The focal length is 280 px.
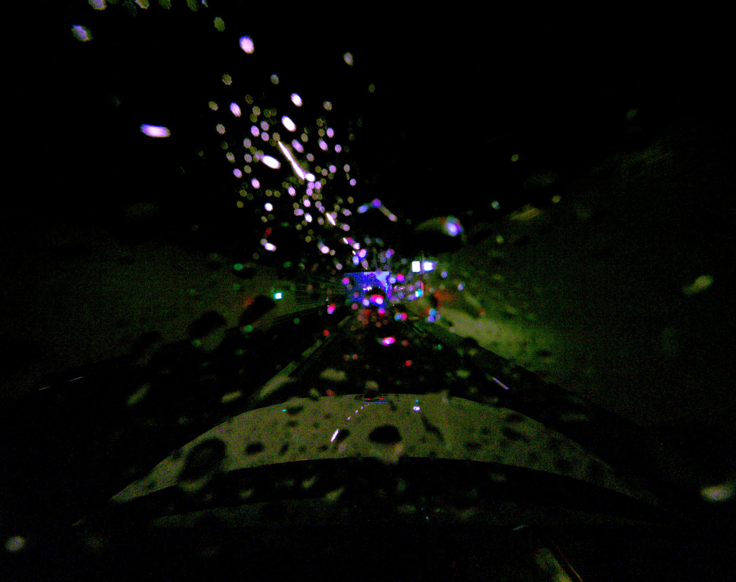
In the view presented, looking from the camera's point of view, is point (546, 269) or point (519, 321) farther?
point (519, 321)

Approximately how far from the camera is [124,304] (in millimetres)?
6882

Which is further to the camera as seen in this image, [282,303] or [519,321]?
[282,303]

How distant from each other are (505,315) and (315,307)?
21.5 metres

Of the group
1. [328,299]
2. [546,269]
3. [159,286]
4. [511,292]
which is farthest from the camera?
[328,299]

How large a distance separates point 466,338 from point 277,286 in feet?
41.8

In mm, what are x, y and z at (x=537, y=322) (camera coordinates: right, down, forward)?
(2828, 566, 4752)

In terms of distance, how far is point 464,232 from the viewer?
8150 millimetres

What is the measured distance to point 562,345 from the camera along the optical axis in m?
4.13

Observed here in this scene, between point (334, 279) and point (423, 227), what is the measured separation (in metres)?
24.8

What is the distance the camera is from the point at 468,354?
627 centimetres

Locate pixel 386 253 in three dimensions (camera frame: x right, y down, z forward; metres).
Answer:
(1.27, -3.41, 26.95)

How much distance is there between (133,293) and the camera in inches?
283

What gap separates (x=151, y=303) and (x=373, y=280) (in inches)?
720

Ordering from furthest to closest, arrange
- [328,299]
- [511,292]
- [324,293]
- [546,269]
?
[328,299] → [324,293] → [511,292] → [546,269]

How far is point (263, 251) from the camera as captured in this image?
15.4m

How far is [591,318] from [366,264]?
33454 mm

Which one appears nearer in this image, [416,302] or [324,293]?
[416,302]

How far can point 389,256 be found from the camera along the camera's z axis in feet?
94.7

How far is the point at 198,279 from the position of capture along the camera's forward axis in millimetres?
9734

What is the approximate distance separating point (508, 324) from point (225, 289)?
10.6m

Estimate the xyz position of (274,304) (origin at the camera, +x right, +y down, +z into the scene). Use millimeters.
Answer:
(-5963, 876, 16564)

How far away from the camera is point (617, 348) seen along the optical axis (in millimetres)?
3187
